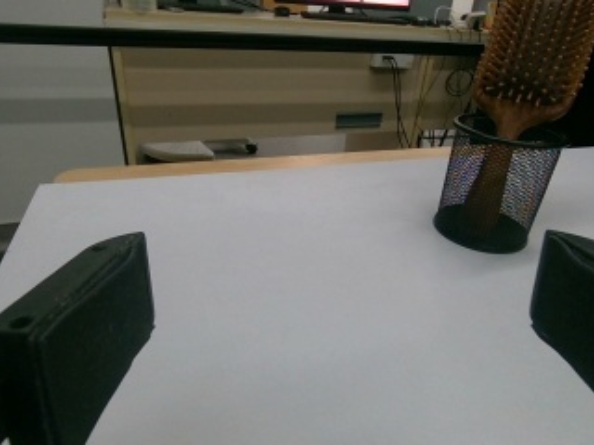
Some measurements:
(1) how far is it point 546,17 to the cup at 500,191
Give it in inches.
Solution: 5.9 in
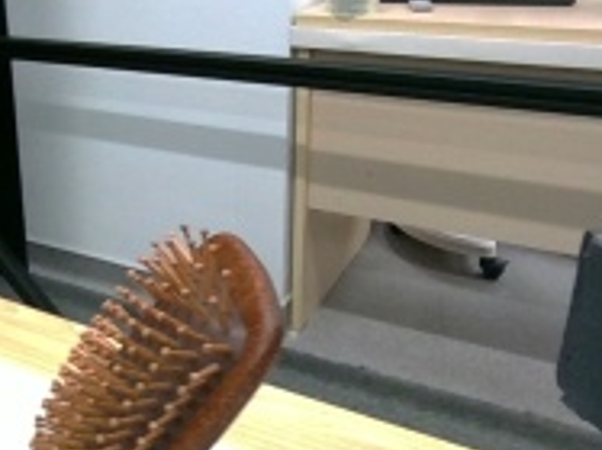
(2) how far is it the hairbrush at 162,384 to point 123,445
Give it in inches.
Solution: 1.0 in
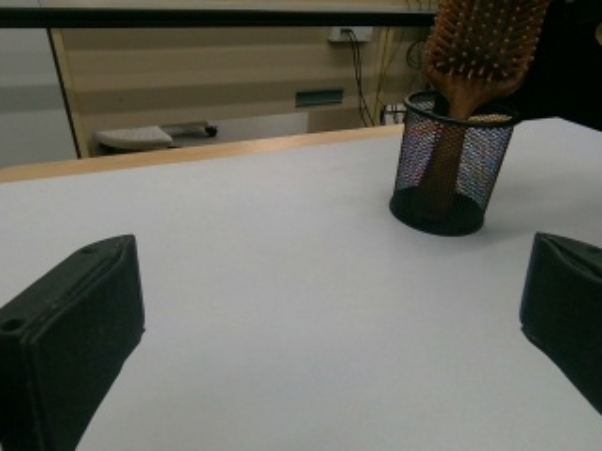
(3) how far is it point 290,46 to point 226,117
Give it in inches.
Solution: 13.6 in
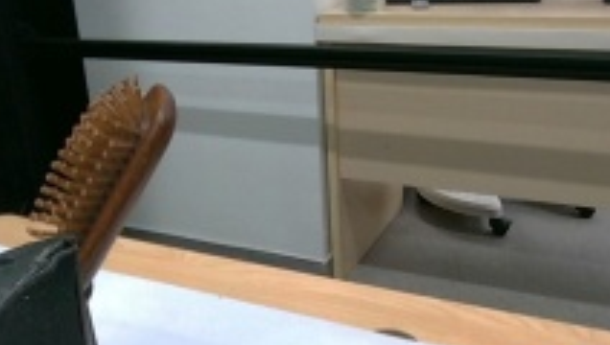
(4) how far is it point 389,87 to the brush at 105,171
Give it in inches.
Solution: 49.0 in
